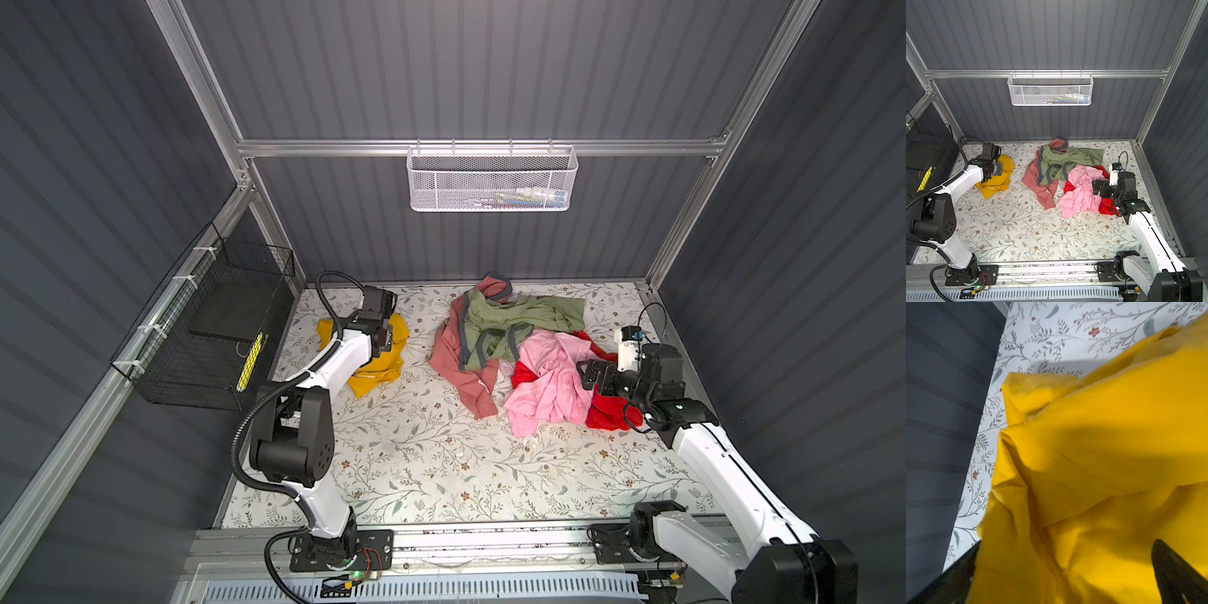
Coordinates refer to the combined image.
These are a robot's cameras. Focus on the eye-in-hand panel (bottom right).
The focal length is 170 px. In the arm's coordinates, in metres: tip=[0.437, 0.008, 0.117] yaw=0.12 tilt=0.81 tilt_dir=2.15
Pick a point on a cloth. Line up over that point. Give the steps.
Cloth: pixel (1128, 433)
Going straight down, the gripper lands at: (1090, 535)
Gap right in the picture ≈ 0.037 m
Gap up in the picture ≈ 0.062 m
Picture right, in the arm's axes = (cos(yaw), sin(yaw)) = (cos(0.12), sin(0.12)) = (0.993, 0.120)
Picture up, in the arm's axes = (-sin(yaw), cos(yaw)) = (-0.120, 0.993)
Move = gap right · picture right + gap up · picture up = 0.037 · (0.993, 0.120) + 0.062 · (-0.120, 0.993) = (0.029, 0.066) m
New position = tip + move = (0.437, 0.008) + (0.029, 0.066) = (0.466, 0.074) m
Length of the move = √(0.029² + 0.066²) = 0.072 m
Lined up already (within 0.02 m)? 0.072 ≥ 0.02, so no
